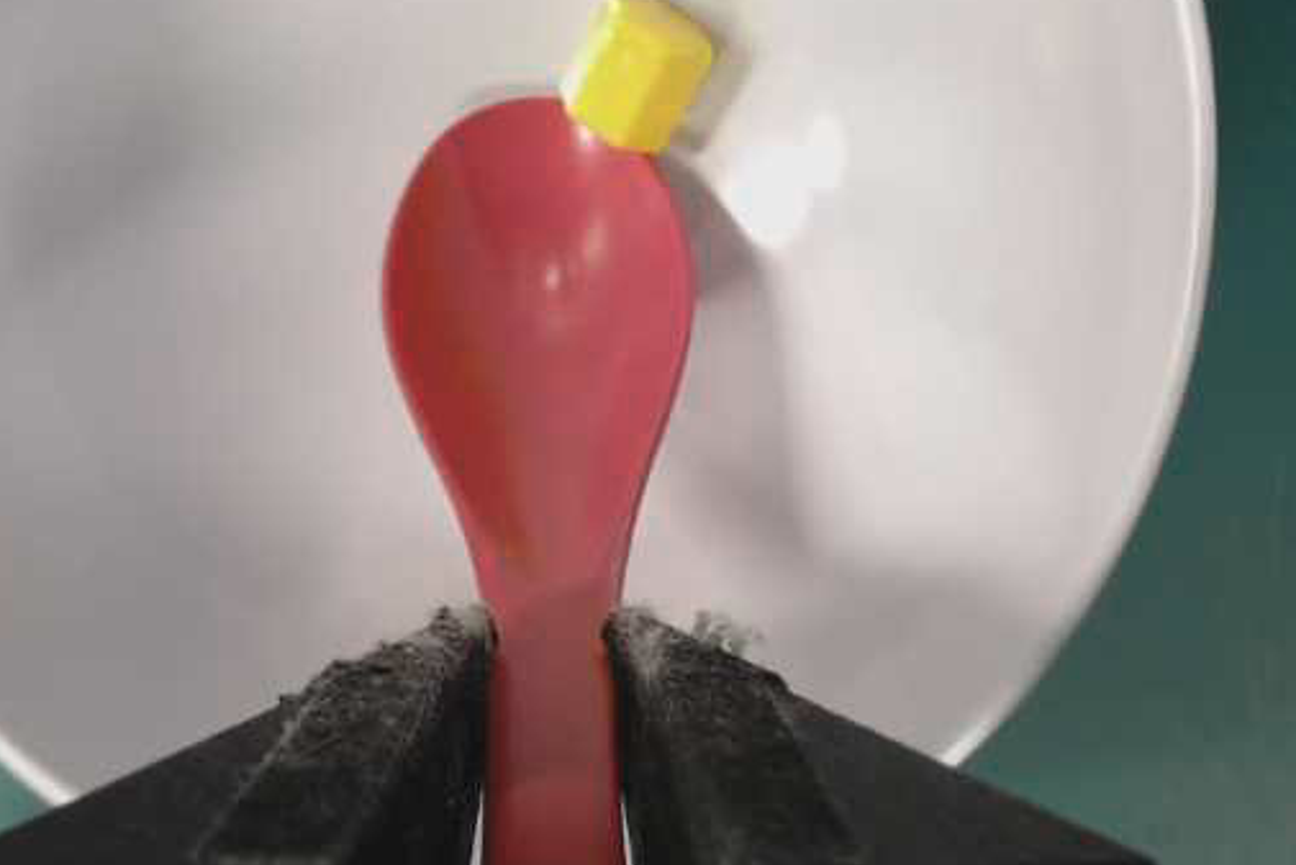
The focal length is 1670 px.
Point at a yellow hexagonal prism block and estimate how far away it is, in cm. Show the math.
Location: (637, 65)
Edges: (607, 145), (673, 4)
Apparent size = √((673 − 607)² + (145 − 4)²) = 156 px
Physical size ≈ 1.9 cm
Depth = focal length × physical size ÷ apparent size = 1670 × 1.9 ÷ 156 = 20.3 cm
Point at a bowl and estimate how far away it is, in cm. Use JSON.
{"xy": [103, 327], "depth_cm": 21.3}
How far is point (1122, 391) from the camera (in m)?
0.164
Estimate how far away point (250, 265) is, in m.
0.224
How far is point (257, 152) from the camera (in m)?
0.220
